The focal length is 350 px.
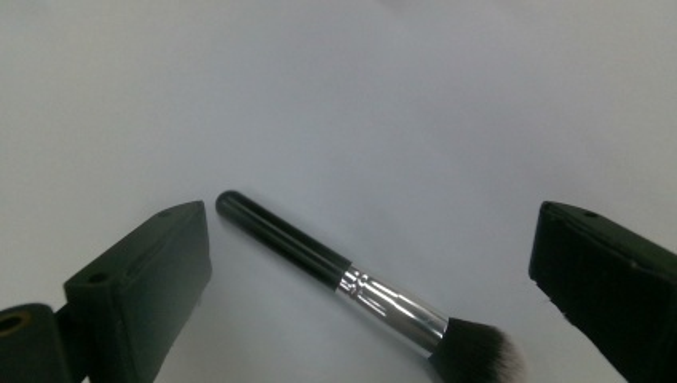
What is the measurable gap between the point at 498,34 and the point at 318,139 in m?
0.150

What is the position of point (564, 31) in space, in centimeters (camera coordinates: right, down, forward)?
(15.9, -11.2, 24.1)

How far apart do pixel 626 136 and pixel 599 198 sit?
4.9 centimetres

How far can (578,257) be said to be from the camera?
0.078 meters

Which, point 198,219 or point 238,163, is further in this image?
point 238,163

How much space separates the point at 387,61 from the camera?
233 millimetres

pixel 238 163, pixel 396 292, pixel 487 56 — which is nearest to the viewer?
pixel 396 292

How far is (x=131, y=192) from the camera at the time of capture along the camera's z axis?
0.198m

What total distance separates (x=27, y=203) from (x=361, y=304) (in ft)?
0.643

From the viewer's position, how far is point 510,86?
0.734 feet

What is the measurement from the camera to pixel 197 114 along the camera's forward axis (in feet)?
0.718

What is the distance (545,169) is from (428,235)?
82mm

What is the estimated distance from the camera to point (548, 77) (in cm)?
22.6

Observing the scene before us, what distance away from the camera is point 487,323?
169 mm

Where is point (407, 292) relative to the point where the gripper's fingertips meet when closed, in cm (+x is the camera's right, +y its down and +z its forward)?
(2.4, 4.1, 5.0)

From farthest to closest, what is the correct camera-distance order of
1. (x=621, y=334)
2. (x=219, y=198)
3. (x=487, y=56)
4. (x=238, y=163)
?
(x=487, y=56)
(x=238, y=163)
(x=219, y=198)
(x=621, y=334)

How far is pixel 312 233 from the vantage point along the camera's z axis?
0.188 metres

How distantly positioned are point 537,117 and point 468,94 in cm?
4.4

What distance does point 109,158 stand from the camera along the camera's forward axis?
0.679 ft

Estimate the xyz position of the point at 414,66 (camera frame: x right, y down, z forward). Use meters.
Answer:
(0.051, -0.083, 0.231)

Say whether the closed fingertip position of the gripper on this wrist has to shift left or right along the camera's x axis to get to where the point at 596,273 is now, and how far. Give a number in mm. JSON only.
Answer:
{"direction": "right", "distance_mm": 47}

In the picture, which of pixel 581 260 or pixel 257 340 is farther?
pixel 257 340

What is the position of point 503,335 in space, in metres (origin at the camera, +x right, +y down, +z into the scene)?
(0.071, 0.062, 0.148)

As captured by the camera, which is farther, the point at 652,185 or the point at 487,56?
the point at 487,56

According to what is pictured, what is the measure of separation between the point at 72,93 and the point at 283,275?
18.8 cm

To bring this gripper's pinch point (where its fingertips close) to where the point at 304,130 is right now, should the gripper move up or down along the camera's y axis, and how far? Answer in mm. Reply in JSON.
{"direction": "up", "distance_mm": 44}

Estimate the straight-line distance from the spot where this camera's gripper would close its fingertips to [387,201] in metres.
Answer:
0.084
